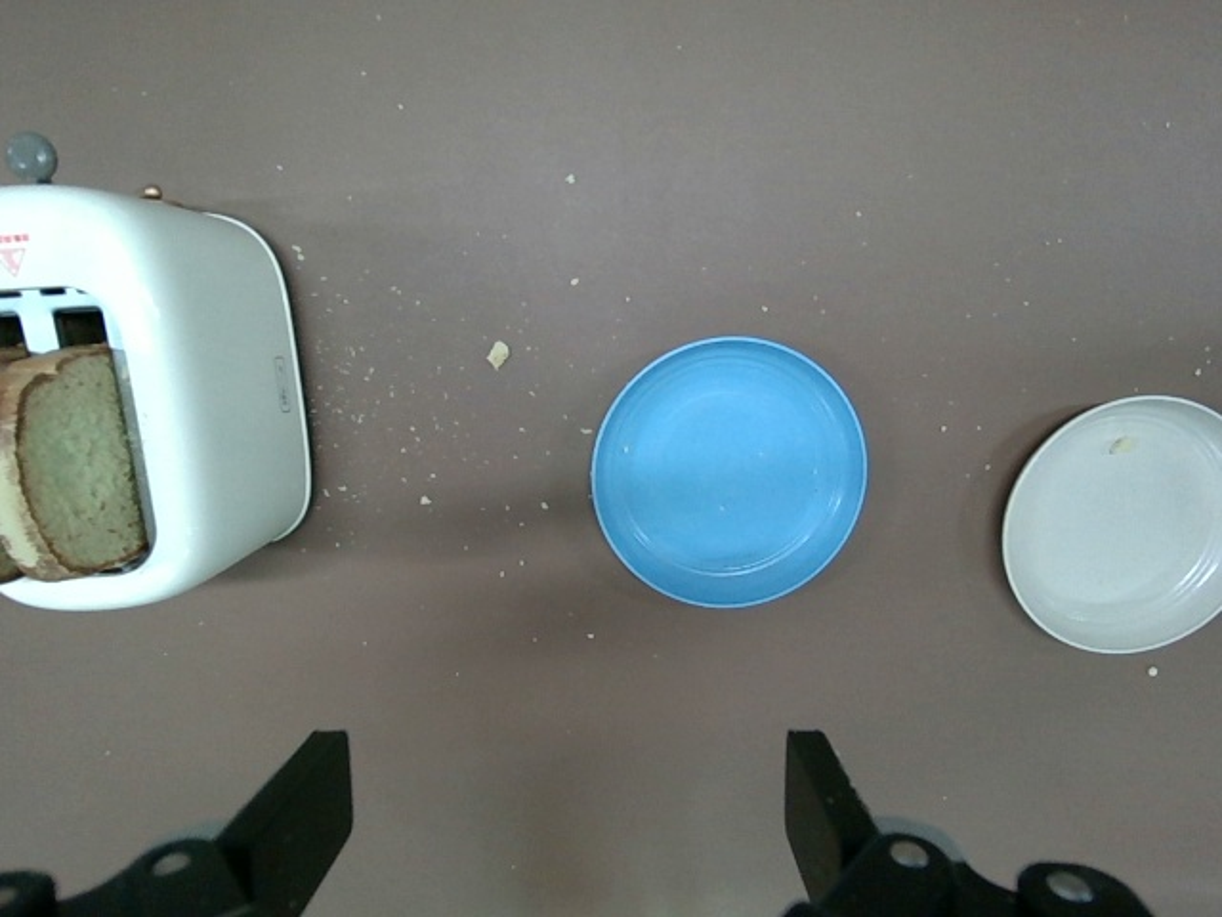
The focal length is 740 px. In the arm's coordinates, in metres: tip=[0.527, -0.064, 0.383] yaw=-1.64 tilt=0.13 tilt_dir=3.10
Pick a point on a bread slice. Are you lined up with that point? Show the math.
Bread slice: pixel (69, 501)
Where the gripper would land: (601, 441)
Offset right in the picture ≈ -0.256 m
Offset up in the picture ≈ 0.007 m, ignoring height (the point only appears below the landing spot because of the viewpoint)
Picture right, in the arm's axes = (cos(yaw), sin(yaw)) = (cos(-1.64), sin(-1.64)) = (-0.069, -0.998)
Picture up, in the arm's axes = (-sin(yaw), cos(yaw)) = (0.998, -0.069)
Move = offset right × picture right + offset up × picture up = -0.256 × (-0.069, -0.998) + 0.007 × (0.998, -0.069) = (0.025, 0.255) m
Target = tip + move = (0.527, -0.064) + (0.025, 0.255) = (0.552, 0.191) m
Distance to move = √(0.025² + 0.255²) = 0.256 m
Lined up (within 0.02 m)? 0.256 ≥ 0.02, so no
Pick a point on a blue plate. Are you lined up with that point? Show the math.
Blue plate: pixel (728, 476)
Where the gripper would land: (601, 441)
Offset right in the picture ≈ 0.093 m
Offset up in the picture ≈ -0.032 m
Picture right, in the arm's axes = (cos(yaw), sin(yaw)) = (cos(-1.64), sin(-1.64)) = (-0.069, -0.998)
Picture up, in the arm's axes = (-sin(yaw), cos(yaw)) = (0.998, -0.069)
Move = offset right × picture right + offset up × picture up = 0.093 × (-0.069, -0.998) + (-0.032) × (0.998, -0.069) = (-0.038, -0.091) m
Target = tip + move = (0.527, -0.064) + (-0.038, -0.091) = (0.489, -0.155) m
Distance to move = √((-0.038)² + (-0.091)²) = 0.099 m
Lined up (within 0.02 m)? 0.099 ≥ 0.02, so no
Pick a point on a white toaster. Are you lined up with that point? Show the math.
White toaster: pixel (163, 281)
Where the gripper would land: (601, 441)
Offset right in the picture ≈ -0.220 m
Offset up in the picture ≈ 0.112 m
Picture right, in the arm's axes = (cos(yaw), sin(yaw)) = (cos(-1.64), sin(-1.64)) = (-0.069, -0.998)
Picture up, in the arm's axes = (-sin(yaw), cos(yaw)) = (0.998, -0.069)
Move = offset right × picture right + offset up × picture up = -0.220 × (-0.069, -0.998) + 0.112 × (0.998, -0.069) = (0.127, 0.212) m
Target = tip + move = (0.527, -0.064) + (0.127, 0.212) = (0.654, 0.148) m
Distance to move = √(0.127² + 0.212²) = 0.247 m
Lined up (within 0.02 m)? 0.247 ≥ 0.02, so no
